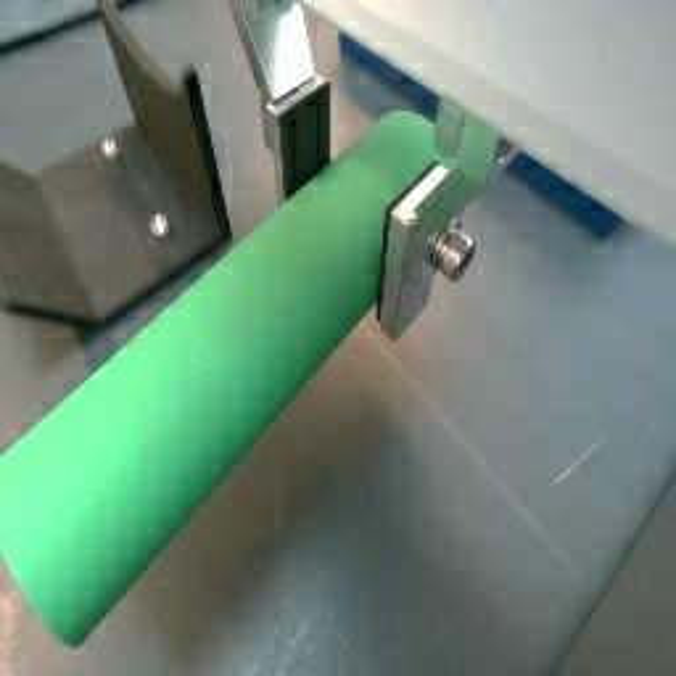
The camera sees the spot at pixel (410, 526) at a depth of 0.159 m.
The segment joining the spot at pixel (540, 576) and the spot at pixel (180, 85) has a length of 0.211 m.
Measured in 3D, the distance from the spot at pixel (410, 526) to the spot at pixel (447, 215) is 0.090 m.
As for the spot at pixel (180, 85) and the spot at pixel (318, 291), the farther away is the spot at pixel (180, 85).
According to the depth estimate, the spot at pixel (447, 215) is 0.122 m from the camera.
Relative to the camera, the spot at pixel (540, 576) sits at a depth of 0.148 m.
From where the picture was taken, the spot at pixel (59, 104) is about 0.315 m away.
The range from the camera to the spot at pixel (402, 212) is 0.117 m.
